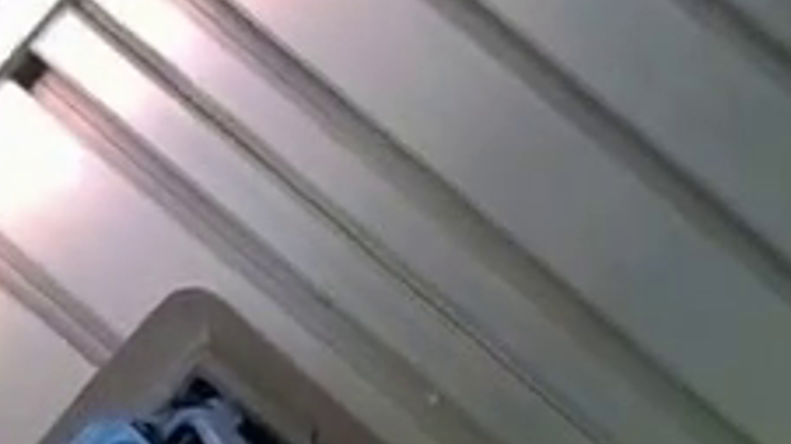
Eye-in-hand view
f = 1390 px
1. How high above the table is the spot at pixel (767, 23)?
Its height is 0 millimetres.
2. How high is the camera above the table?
It's 334 millimetres up.
